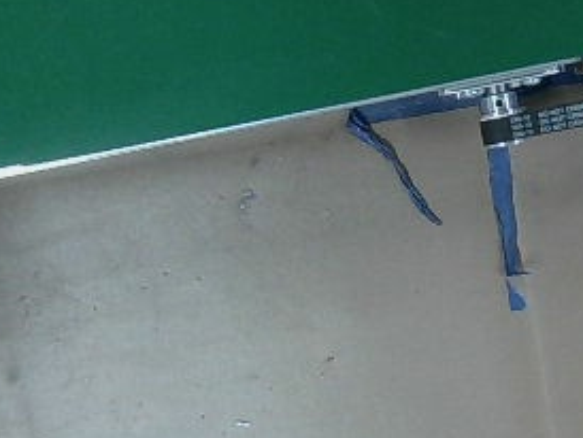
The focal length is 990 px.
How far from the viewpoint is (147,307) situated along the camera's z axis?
18.96 inches

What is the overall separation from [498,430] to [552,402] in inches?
1.14

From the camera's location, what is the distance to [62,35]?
0.399m

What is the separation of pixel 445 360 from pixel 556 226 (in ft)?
0.270

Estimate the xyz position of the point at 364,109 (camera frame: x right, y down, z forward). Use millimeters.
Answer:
(33, -50, 456)

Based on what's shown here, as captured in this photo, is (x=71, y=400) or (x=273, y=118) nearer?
(x=273, y=118)

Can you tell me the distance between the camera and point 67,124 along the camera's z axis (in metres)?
0.401

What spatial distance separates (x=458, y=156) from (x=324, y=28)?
0.102 metres

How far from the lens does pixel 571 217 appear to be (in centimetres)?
44.7

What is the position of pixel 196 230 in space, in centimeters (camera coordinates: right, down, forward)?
(-4.3, 0.6, 47.5)

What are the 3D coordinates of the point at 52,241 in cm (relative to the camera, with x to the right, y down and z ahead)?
(-11.0, 1.1, 48.5)

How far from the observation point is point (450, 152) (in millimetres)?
453

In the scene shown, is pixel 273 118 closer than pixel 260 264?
Yes

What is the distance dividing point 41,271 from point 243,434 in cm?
12.2

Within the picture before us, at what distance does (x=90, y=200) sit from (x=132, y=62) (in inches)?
4.11

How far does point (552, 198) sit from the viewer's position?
447 millimetres

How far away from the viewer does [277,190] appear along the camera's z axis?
467 mm

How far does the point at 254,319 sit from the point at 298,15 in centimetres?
15.4

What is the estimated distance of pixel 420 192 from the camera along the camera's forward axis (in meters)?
0.457

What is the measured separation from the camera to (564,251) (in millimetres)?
449
